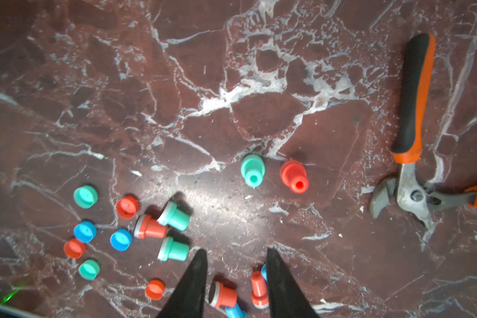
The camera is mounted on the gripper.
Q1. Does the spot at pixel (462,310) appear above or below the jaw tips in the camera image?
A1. below

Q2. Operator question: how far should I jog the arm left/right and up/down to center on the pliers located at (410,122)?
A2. right: 16.6cm, up: 3.7cm

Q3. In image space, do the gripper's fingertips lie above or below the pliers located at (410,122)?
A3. below

